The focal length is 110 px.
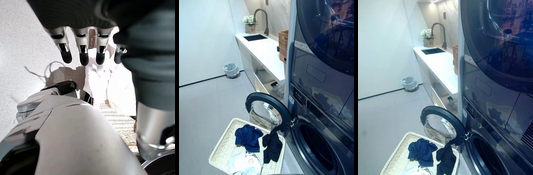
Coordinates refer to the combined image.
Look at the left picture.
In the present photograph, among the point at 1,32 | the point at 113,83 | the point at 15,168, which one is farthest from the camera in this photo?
the point at 1,32

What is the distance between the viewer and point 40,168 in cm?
6.0

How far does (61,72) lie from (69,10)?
0.72 meters

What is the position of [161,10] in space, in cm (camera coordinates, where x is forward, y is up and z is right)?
(4.6, 3.0, 2.9)

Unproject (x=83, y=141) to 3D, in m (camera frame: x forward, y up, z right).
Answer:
(0.064, -0.031, -0.002)

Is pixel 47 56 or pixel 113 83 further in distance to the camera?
pixel 47 56

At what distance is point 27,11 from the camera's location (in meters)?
0.68

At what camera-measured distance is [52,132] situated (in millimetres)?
75

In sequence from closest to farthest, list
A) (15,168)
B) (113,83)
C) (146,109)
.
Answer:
(15,168) < (146,109) < (113,83)

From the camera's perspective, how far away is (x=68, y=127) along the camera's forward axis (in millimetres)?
76

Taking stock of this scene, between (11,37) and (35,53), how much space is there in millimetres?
139

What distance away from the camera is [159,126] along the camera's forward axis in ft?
0.28

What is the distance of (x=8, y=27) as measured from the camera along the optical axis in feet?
2.11

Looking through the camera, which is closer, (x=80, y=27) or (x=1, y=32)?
(x=80, y=27)

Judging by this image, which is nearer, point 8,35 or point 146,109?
point 146,109

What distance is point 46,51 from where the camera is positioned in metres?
0.72

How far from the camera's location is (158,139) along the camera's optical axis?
0.305 feet

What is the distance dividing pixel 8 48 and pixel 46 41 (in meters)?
0.21

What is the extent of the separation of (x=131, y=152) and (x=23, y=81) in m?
0.73

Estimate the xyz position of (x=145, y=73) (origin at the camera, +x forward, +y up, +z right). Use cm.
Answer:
(6.4, 0.7, 3.2)

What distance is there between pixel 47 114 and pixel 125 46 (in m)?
0.09

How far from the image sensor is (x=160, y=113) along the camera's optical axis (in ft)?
0.26
